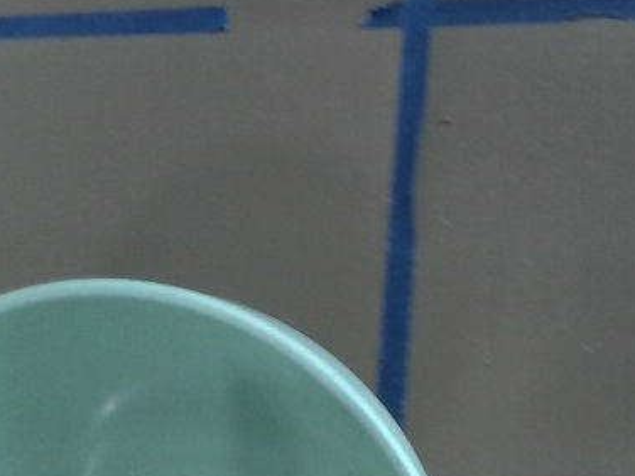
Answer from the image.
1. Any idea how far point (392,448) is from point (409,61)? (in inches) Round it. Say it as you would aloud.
five inches
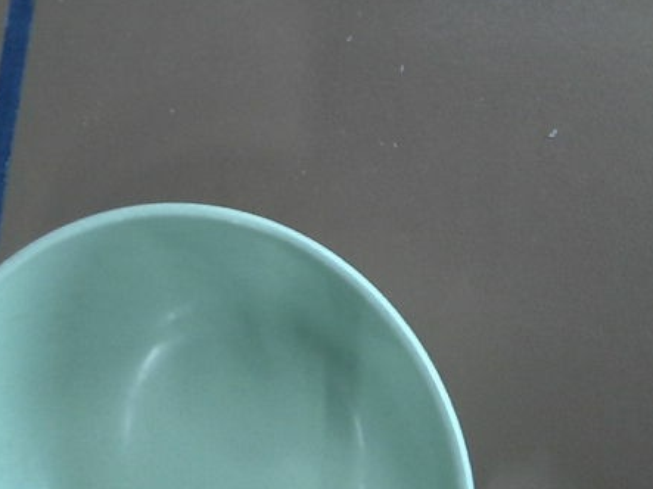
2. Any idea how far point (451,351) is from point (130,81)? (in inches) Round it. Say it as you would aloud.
five inches
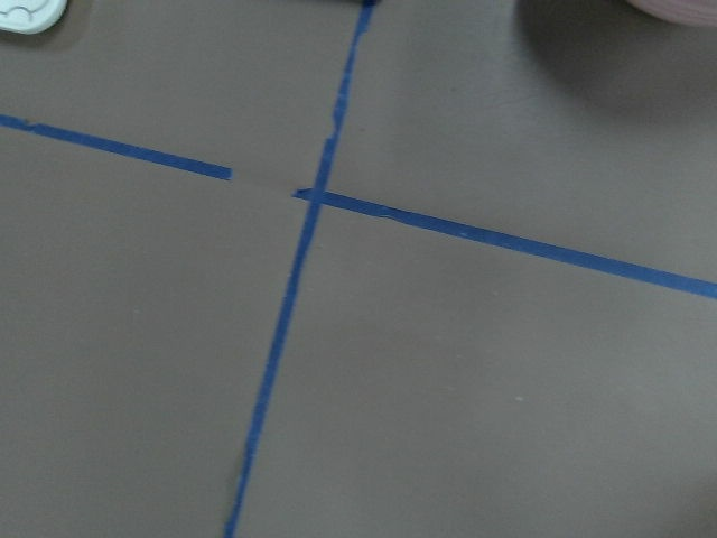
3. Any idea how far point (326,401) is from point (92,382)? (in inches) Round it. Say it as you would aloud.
eight inches
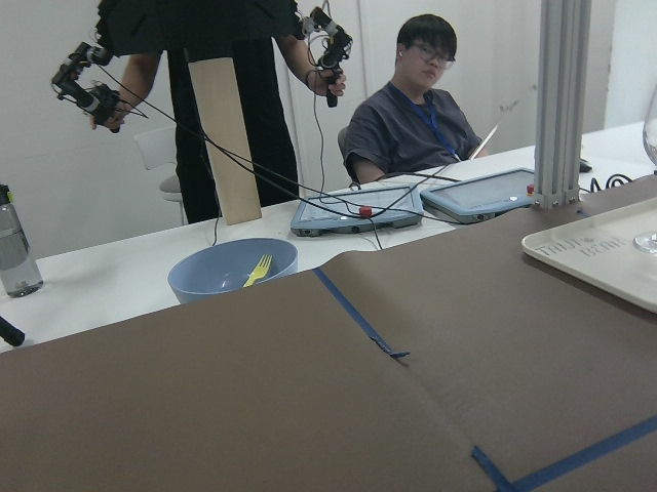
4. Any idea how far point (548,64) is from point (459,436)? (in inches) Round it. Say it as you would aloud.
twenty-one inches
